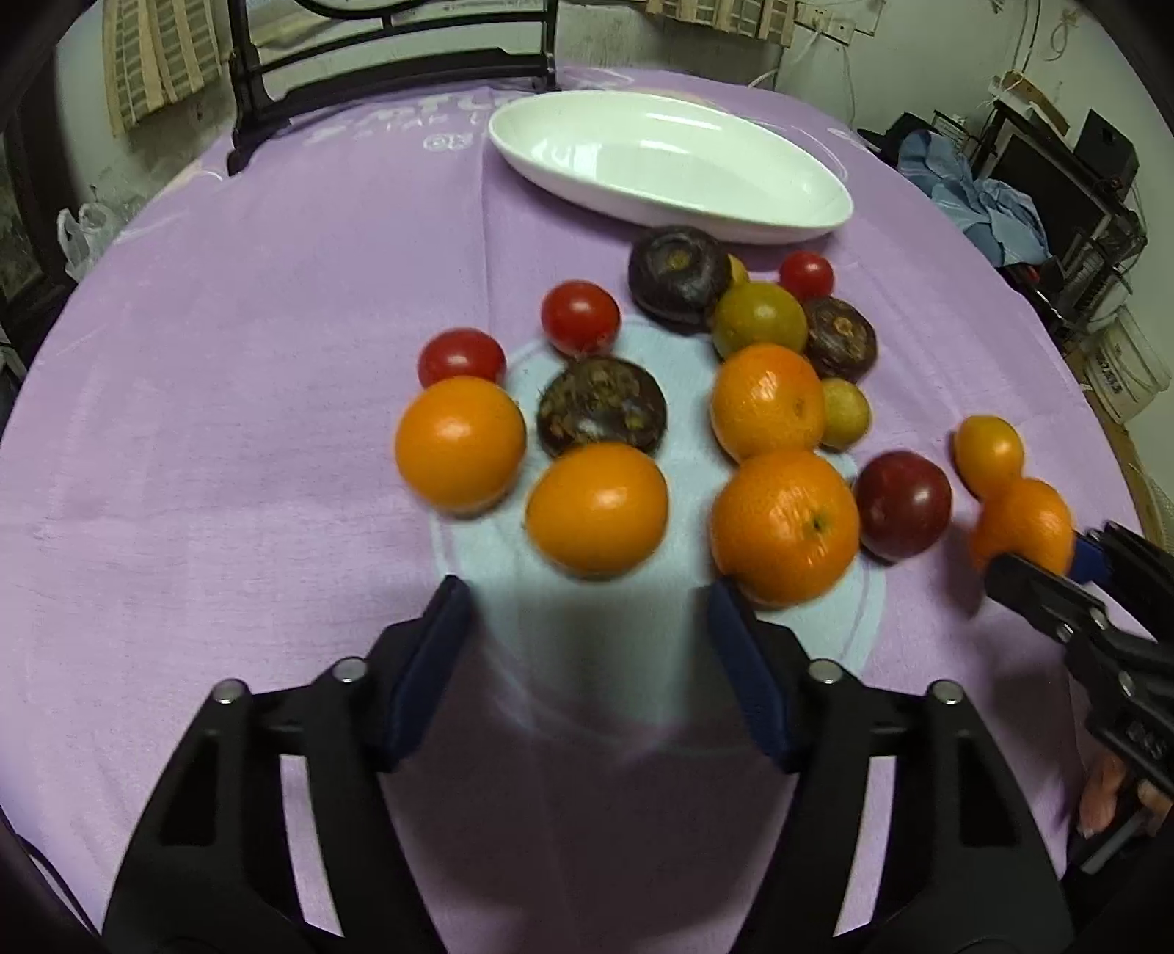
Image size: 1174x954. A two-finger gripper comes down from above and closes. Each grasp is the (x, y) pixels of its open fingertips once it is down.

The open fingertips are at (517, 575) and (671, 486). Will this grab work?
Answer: Yes

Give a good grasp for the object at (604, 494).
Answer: [[510, 572], [671, 477]]

